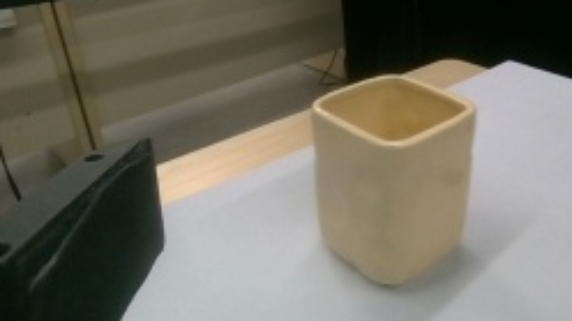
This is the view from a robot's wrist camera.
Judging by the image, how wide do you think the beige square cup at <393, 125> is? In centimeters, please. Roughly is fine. Close to 10 cm.
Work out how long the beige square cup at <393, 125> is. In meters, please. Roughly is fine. Around 0.14 m, longest side.
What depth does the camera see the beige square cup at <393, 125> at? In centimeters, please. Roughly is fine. Close to 37 cm.
